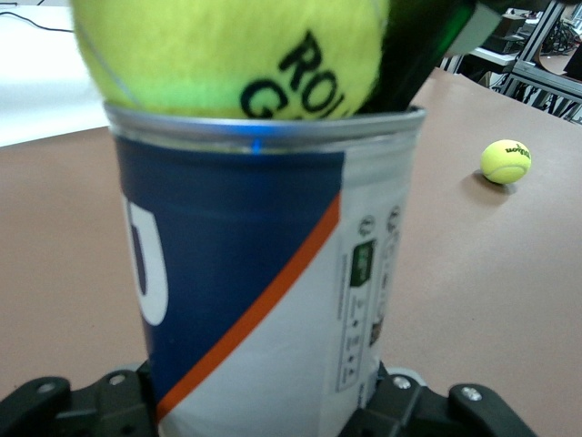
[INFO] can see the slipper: no
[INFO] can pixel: (265, 301)
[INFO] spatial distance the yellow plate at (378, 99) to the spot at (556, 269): yellow plate not visible
